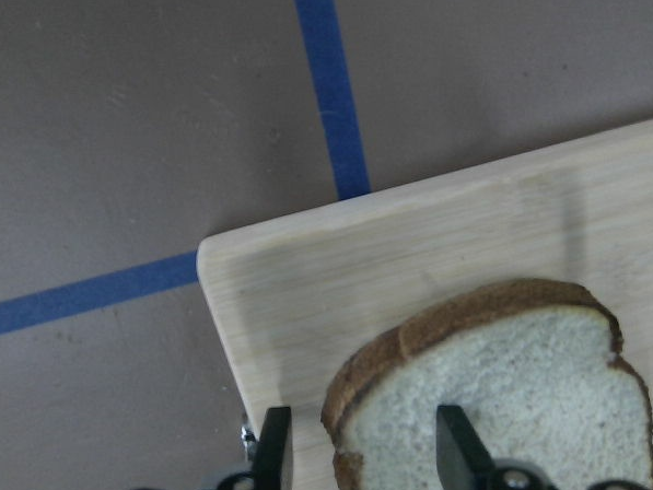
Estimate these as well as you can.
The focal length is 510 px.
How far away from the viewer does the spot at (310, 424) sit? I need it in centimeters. 15.9 cm
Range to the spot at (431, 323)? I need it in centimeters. 14.5 cm
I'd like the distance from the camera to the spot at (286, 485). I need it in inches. 5.4 in
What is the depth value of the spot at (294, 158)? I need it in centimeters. 14.3 cm
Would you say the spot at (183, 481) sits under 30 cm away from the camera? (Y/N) Y
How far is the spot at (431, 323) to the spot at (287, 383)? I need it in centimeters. 4.7 cm
